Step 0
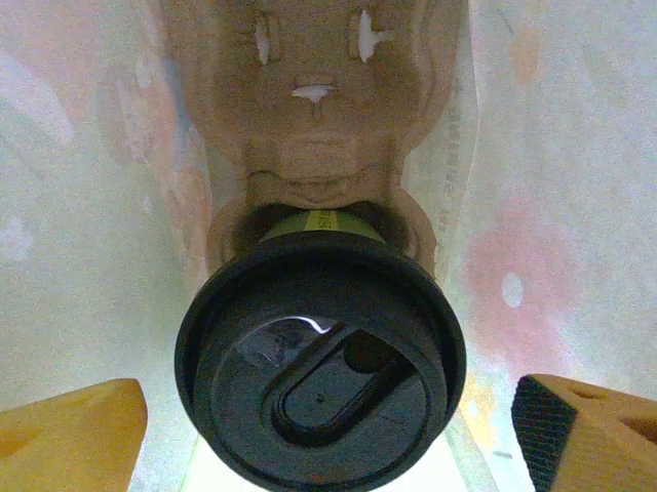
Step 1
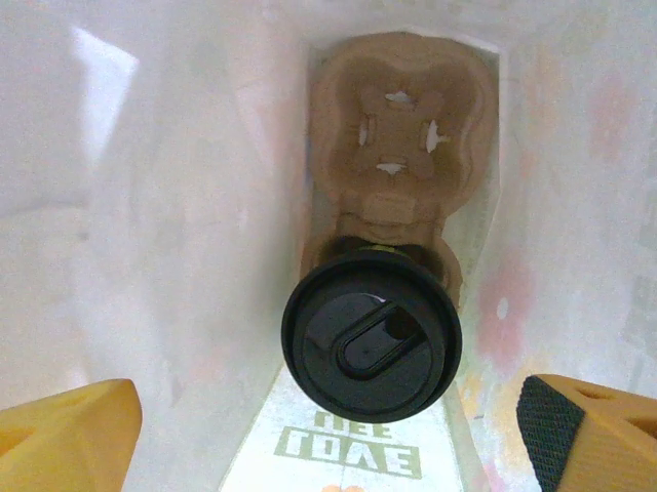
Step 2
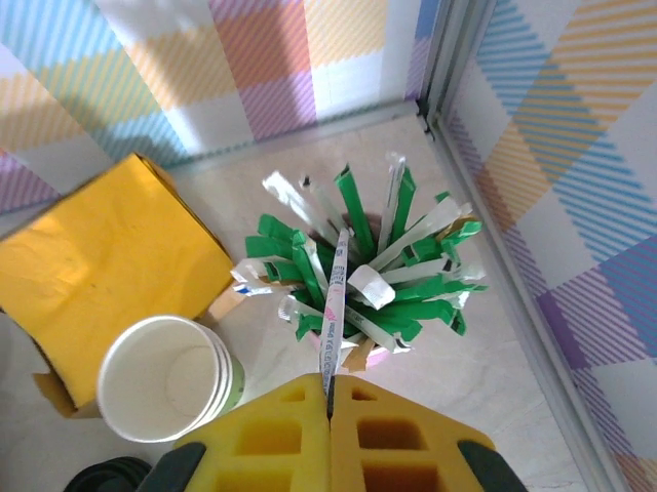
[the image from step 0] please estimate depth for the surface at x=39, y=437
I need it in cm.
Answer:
6.6 cm.
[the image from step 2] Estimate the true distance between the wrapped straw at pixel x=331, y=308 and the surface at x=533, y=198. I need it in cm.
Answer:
40.9 cm.
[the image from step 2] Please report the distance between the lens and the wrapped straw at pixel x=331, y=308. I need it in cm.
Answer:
10.5 cm.
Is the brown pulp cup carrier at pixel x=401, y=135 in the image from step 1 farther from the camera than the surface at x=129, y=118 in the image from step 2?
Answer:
No.
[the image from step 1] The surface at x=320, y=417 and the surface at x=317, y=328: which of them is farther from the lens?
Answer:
The surface at x=320, y=417.
